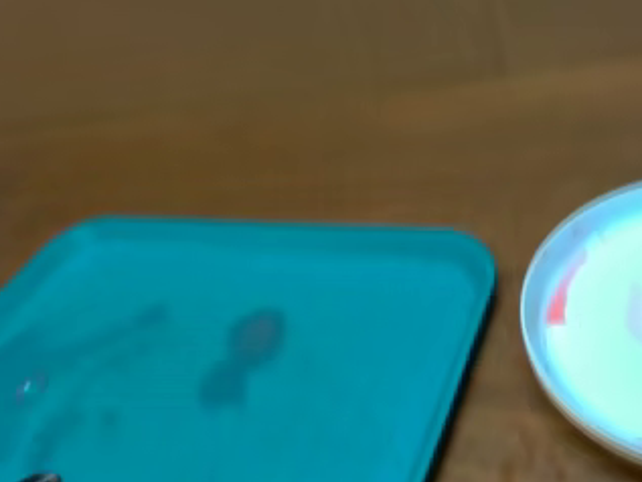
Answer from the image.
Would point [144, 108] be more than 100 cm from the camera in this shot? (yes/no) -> no
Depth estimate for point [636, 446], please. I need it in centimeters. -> 27.5 cm or so.
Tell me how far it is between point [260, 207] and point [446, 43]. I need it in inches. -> About 9.5 in apart.
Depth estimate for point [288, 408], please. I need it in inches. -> Close to 15.1 in.
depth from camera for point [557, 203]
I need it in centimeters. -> Point [557, 203] sits about 43.9 cm away.
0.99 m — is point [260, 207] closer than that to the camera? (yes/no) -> yes
